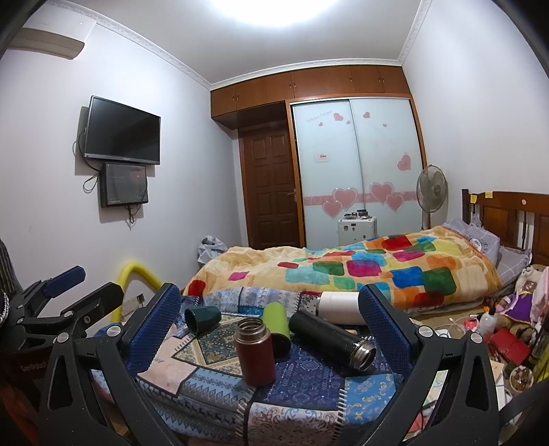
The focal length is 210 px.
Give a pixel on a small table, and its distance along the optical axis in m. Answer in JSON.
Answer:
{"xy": [309, 387], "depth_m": 0.281}

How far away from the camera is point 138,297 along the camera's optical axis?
1.313m

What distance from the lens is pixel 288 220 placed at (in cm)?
299.2

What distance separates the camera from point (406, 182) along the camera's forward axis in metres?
1.934

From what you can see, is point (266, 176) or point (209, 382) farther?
point (266, 176)

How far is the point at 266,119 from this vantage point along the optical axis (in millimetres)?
2747

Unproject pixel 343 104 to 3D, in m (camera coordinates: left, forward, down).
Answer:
(-0.855, 2.013, -1.400)

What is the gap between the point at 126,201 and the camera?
120.2 centimetres

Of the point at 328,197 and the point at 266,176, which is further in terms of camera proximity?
the point at 266,176

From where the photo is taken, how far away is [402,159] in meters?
1.910

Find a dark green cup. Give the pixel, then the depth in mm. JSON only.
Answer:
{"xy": [202, 318], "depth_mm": 485}

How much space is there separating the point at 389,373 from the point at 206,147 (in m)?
2.623

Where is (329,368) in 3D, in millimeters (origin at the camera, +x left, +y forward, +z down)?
(-115, 322, 264)

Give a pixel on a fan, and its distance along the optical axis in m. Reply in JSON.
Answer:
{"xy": [430, 192], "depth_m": 1.437}

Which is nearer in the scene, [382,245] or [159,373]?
[159,373]

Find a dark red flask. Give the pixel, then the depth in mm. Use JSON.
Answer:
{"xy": [255, 351], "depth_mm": 283}

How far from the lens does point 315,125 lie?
2.160 metres

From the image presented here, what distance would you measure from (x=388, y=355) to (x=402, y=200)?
2390 mm

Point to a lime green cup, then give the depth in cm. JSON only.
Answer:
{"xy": [277, 324], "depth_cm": 41.7}

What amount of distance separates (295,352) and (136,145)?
5.250 ft

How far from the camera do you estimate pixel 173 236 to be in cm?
177.1

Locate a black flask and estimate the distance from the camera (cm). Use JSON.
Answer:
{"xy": [330, 339], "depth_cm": 34.2}

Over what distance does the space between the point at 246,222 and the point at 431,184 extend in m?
2.507
